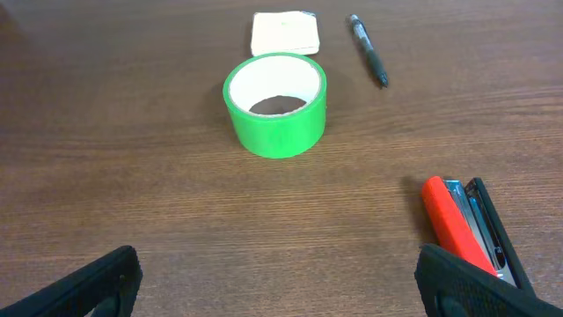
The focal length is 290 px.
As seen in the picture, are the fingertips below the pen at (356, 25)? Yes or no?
Yes.
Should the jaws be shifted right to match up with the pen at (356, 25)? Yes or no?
yes
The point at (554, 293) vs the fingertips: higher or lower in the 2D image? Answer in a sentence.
In the 2D image, the point at (554, 293) appears lower than the fingertips.
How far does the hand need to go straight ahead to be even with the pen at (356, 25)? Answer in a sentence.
Along where the gripper points, the separation between its tips and the pen at (356, 25) is 32.5 cm.
